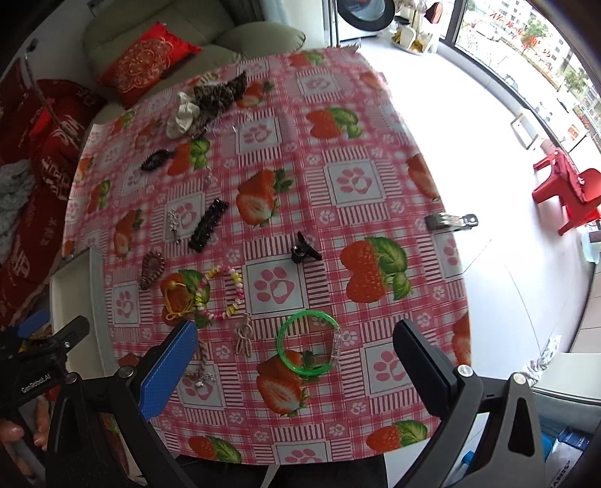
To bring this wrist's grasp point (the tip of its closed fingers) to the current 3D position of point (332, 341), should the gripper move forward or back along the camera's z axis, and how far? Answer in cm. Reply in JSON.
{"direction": "forward", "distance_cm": 12.5}

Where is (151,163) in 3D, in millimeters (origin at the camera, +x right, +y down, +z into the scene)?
(-267, -175, 347)

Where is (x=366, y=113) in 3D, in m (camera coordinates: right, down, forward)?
(0.125, -0.246, 0.328)

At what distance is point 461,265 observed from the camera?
258 mm

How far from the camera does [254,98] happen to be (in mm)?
366

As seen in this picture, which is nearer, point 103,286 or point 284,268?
point 284,268

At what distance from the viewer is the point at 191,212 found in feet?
1.04

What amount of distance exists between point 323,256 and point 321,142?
18.0 centimetres

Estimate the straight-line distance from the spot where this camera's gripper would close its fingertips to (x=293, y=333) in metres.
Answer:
0.14

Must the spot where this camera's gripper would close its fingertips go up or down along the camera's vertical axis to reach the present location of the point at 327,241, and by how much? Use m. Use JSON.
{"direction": "up", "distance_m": 0.054}

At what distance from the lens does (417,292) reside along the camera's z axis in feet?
0.84

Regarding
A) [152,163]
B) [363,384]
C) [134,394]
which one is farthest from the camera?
[152,163]

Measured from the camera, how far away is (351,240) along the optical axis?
280 mm

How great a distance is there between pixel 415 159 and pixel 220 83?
1.291 feet

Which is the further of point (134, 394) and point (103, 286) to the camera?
point (103, 286)

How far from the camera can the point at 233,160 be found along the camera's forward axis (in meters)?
0.33

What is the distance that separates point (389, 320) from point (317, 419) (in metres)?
0.15

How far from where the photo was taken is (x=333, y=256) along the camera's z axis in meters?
0.28

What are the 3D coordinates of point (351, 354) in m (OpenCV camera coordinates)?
(0.067, 0.115, 0.249)

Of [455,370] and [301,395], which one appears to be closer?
[455,370]

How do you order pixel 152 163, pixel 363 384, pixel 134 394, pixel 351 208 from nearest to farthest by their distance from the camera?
pixel 134 394 < pixel 363 384 < pixel 351 208 < pixel 152 163

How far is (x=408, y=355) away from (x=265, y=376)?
0.691 ft

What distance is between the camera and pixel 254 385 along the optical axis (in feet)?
0.83

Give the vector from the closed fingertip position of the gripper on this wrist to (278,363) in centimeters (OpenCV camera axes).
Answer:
(-2.0, 9.2, 12.5)

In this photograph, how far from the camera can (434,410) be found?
0.204 feet

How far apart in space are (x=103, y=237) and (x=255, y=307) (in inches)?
13.68

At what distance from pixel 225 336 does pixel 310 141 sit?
303 mm
